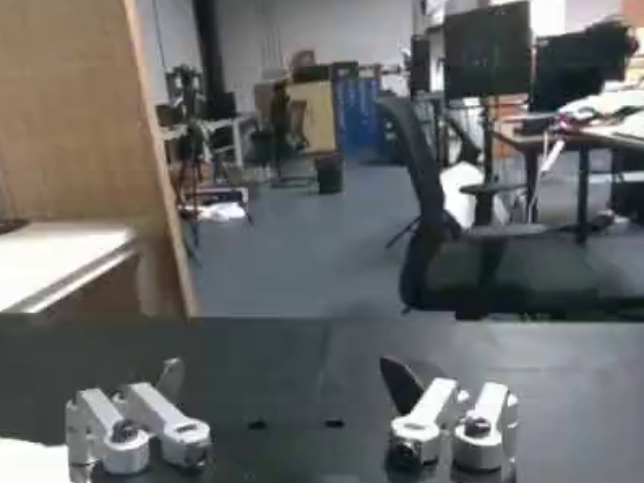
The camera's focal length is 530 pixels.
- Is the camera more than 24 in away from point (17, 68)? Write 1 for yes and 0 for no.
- 1
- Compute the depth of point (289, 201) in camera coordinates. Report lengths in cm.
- around 536.2 cm
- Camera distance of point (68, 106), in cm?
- around 143.1 cm
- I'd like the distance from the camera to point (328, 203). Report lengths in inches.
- around 201.9 in
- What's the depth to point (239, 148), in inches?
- around 274.4 in
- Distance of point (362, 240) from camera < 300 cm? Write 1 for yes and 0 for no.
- 0
